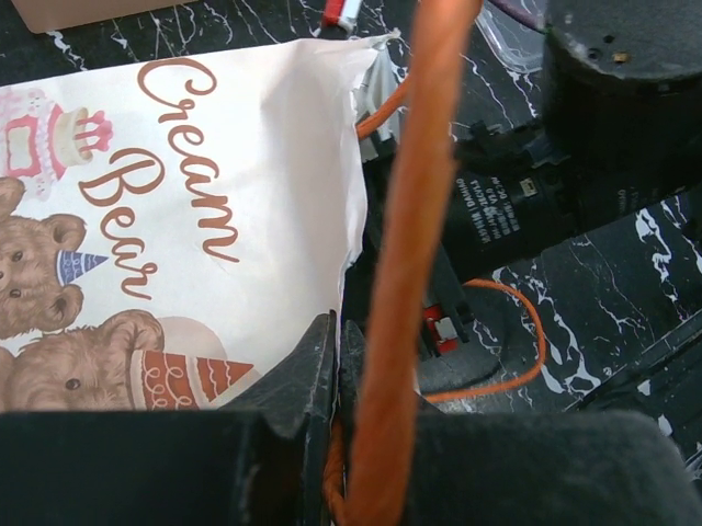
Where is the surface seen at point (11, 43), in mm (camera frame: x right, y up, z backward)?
(-237, 154, -324)

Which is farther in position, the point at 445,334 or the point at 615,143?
the point at 445,334

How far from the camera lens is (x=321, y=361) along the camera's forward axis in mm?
103

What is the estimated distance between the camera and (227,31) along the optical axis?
0.362 m

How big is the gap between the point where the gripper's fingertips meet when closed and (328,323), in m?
0.015

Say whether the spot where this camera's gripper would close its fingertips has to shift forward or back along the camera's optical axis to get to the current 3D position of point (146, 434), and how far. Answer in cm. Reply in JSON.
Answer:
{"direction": "back", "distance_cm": 11.5}

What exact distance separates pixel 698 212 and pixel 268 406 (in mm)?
204

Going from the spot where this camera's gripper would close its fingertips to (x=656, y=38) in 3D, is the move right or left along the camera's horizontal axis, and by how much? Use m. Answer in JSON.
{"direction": "right", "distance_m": 0.083}

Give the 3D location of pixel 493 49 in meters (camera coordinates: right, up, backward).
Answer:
(0.122, 0.184, -0.409)

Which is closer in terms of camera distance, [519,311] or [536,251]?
[536,251]

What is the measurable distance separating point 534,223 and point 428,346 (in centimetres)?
6.8

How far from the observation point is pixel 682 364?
362 millimetres

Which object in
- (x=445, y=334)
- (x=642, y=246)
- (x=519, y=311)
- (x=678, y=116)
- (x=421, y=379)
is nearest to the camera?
(x=678, y=116)

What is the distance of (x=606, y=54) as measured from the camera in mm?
126

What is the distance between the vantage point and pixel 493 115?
0.390 metres

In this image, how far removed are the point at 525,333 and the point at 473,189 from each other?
18.3 centimetres

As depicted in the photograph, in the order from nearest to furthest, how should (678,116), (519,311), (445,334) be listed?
(678,116), (445,334), (519,311)

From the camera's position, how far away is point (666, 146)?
0.155m

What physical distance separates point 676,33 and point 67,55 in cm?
36.3

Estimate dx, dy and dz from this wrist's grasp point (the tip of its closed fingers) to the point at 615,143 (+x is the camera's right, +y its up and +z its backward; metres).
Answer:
(0.091, 0.060, -0.007)

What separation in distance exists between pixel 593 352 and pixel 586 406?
0.130ft

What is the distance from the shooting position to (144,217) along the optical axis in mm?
178

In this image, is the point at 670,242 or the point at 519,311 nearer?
the point at 519,311

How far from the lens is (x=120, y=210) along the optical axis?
0.179 m

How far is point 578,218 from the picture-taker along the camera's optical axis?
199 mm

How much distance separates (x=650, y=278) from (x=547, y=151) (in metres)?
0.251

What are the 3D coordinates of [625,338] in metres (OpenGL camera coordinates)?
(0.207, -0.057, -0.357)
